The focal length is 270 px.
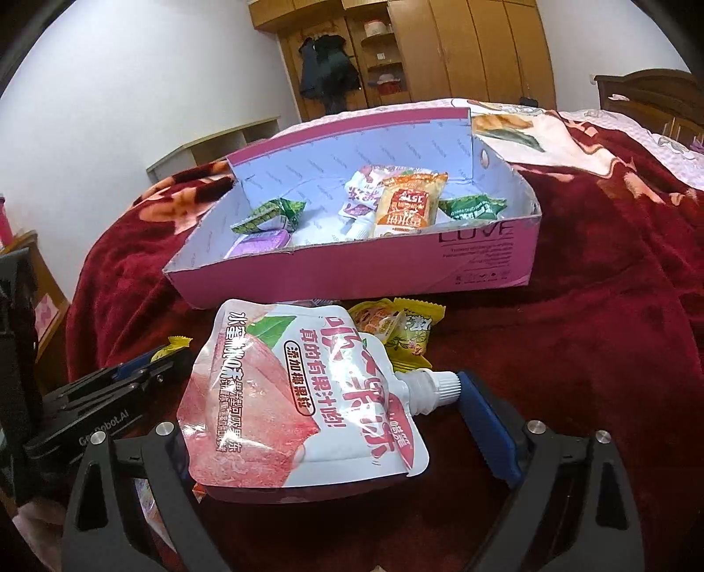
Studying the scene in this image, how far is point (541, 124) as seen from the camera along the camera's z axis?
18.40 inches

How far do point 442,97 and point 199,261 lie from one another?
111.23 inches

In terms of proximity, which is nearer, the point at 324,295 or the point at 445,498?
the point at 445,498

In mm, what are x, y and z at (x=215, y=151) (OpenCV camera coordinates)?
(-861, -908, 1366)

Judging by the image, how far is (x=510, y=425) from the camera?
0.230 feet

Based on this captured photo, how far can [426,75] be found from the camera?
6.248ft

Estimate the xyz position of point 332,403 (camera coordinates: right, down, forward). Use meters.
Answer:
(-0.007, 0.035, 0.084)

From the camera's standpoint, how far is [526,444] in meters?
0.062

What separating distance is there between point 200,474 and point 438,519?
0.082m

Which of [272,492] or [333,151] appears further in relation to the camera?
[333,151]

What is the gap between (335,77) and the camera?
233.0 centimetres

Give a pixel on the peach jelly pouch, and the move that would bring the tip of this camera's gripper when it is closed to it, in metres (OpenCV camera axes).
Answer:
[304,396], offset (-0.017, -0.003, -0.045)

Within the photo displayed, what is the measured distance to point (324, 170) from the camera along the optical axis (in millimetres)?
273

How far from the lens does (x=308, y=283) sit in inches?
6.54

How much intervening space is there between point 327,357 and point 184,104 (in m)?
2.172

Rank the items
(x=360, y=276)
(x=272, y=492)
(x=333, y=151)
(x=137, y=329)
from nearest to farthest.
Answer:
(x=272, y=492) → (x=360, y=276) → (x=137, y=329) → (x=333, y=151)

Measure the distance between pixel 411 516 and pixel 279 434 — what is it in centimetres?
5.8

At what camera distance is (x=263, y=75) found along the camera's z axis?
6.791ft
